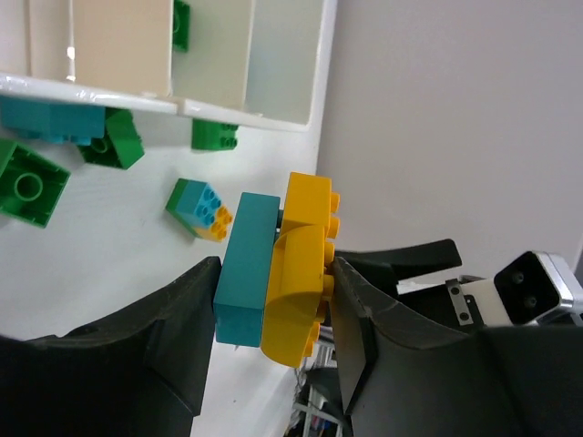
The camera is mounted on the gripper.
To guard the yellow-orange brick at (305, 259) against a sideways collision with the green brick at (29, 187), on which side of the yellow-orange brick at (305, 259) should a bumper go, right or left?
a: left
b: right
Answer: a: left
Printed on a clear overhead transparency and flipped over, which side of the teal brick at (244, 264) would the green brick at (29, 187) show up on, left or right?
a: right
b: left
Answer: a: right
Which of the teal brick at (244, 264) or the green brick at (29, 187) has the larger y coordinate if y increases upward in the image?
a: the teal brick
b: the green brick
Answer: b: the green brick
